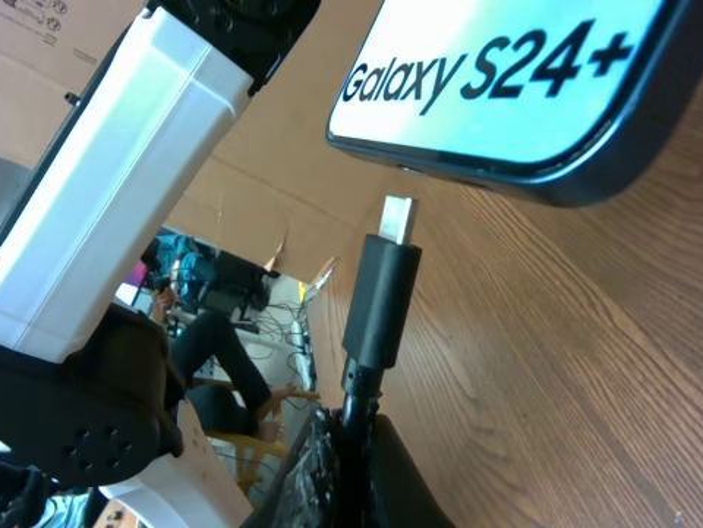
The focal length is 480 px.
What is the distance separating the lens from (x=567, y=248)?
450 millimetres

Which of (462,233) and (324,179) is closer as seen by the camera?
(462,233)

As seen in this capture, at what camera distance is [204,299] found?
3.635 metres

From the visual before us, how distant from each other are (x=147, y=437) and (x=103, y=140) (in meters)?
0.160

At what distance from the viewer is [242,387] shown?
2.093 meters

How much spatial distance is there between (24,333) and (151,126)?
122 mm

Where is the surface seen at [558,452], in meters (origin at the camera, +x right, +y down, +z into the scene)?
(0.168, 0.153, 0.381)

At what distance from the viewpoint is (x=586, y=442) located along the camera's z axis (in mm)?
365

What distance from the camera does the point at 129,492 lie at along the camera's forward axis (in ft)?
0.952

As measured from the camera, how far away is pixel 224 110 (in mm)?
209

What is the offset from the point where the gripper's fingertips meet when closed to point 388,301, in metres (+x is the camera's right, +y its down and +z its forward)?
(0.004, -0.028, -0.014)

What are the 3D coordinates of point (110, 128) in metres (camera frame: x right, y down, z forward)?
(-0.103, -0.058, 0.205)

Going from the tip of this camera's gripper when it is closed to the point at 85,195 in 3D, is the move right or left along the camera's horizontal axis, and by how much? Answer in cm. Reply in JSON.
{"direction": "left", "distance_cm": 12.1}

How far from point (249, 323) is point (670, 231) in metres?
3.425

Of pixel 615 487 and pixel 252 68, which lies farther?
pixel 615 487

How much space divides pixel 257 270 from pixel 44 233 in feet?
11.745

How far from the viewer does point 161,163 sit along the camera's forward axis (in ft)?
0.703

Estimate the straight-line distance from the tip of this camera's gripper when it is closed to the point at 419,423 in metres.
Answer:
0.475

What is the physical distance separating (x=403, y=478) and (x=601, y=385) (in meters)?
0.367

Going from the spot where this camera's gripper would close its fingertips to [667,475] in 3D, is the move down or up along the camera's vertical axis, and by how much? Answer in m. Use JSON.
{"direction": "down", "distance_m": 0.106}

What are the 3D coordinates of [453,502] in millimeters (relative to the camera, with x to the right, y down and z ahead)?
(98, 230, 455)

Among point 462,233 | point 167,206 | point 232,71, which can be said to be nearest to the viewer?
point 232,71

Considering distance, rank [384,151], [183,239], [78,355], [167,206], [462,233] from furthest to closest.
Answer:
[183,239] → [462,233] → [78,355] → [167,206] → [384,151]

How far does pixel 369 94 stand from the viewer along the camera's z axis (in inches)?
3.56

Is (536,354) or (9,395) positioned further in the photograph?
(536,354)

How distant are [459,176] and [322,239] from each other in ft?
2.751

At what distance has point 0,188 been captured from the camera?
132.92 inches
